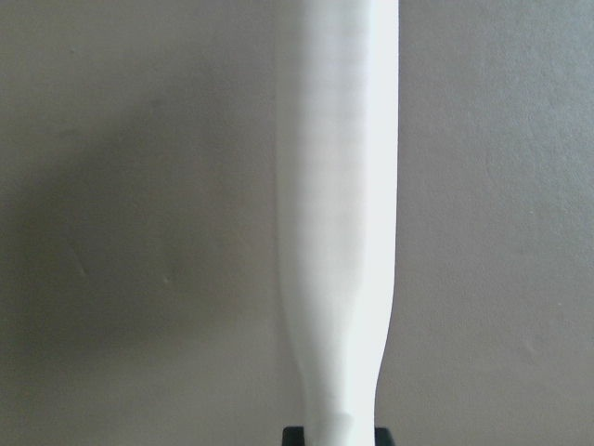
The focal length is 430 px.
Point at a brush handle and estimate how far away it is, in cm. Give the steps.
Location: (337, 45)
Edges: (277, 223), (394, 223)
Apparent span = 394 - 277 = 117 px
True span ~ 3.1 cm
Distance = focal length * true span / apparent span = 430 * 3.1 / 117 = 11.4 cm
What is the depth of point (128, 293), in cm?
24.0
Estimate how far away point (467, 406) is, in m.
0.236
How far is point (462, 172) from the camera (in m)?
0.227
